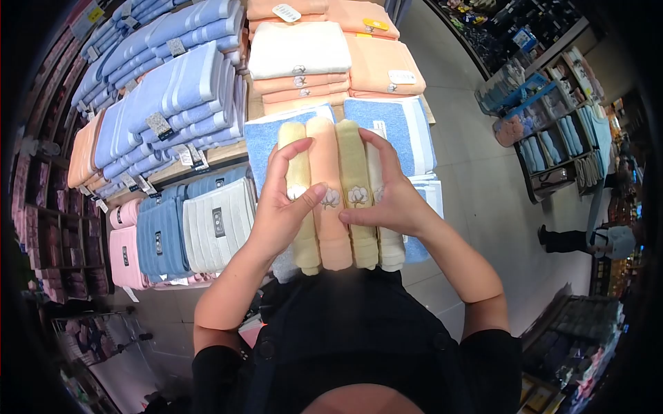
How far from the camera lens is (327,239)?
0.796 ft

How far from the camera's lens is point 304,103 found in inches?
15.94

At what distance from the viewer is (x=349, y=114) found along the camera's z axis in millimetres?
402

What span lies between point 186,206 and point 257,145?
22.5 cm

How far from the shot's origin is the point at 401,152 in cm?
40.8

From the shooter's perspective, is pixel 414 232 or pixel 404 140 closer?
pixel 414 232

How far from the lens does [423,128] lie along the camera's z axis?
1.392 ft

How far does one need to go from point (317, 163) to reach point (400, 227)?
0.12 meters

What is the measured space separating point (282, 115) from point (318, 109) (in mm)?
74

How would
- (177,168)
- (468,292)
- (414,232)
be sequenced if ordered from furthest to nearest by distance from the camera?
(177,168) → (468,292) → (414,232)

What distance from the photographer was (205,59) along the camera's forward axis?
0.24m

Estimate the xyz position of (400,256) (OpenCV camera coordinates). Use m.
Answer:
(0.080, 0.067, 0.254)

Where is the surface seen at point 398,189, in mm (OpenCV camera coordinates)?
(69, -15, 228)

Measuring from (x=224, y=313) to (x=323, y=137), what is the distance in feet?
0.87

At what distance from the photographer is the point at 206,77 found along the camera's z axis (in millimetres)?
240

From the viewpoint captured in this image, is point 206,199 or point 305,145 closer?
point 305,145

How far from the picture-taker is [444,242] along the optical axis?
0.729ft

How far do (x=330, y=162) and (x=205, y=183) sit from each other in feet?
1.24

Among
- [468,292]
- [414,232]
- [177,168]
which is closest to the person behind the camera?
[414,232]

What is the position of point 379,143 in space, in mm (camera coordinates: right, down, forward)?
(51, -71, 240)

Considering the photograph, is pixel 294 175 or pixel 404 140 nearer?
pixel 294 175

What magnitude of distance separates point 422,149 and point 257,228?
0.37m

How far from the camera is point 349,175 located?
0.804 feet
